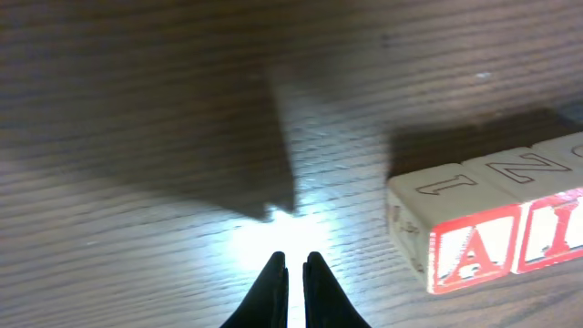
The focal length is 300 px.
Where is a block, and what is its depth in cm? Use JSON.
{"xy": [454, 217], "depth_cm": 8.4}
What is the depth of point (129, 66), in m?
0.080
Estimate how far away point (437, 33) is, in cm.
9.1
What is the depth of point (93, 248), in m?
0.099
